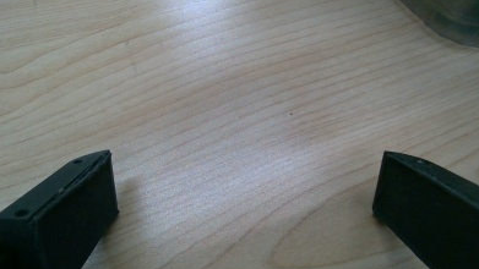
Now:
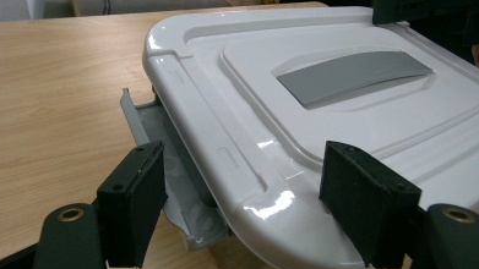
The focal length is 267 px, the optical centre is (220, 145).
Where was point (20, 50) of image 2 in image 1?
out of view
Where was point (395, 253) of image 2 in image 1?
on the gripper
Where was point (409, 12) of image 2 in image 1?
out of view
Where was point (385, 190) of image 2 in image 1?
on the gripper
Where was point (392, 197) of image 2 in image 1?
on the gripper
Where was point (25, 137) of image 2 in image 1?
out of view
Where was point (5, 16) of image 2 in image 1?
out of view
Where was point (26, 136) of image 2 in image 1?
out of view
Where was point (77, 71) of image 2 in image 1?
out of view
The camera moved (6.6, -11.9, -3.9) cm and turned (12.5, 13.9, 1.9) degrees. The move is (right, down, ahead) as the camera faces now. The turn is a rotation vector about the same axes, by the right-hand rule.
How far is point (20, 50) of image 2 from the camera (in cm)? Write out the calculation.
Same point in image 1: out of view, so can't triangulate
Depth by eye ≈ 32.0 cm
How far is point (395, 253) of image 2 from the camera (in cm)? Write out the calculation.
Same point in image 1: it moves with the camera, so can't triangulate
Depth by eye ≈ 7.0 cm
